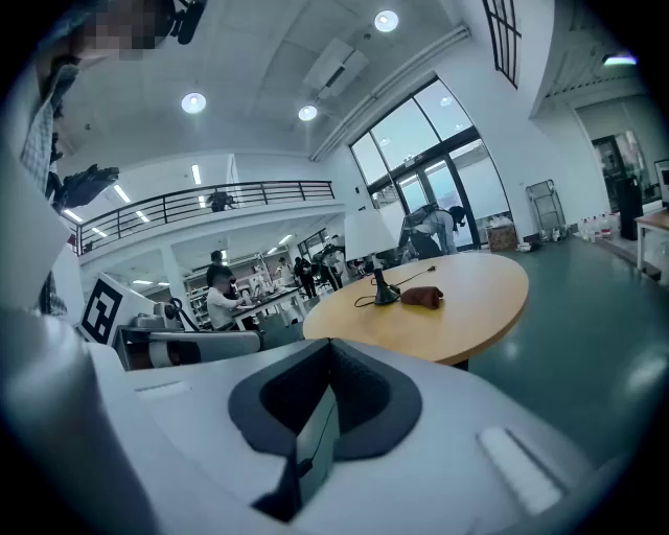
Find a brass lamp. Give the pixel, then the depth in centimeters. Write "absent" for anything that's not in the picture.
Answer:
absent
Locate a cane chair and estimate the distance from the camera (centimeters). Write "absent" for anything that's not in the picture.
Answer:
absent
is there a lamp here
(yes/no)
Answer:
yes
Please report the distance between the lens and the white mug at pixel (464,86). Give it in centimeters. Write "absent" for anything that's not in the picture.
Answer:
absent
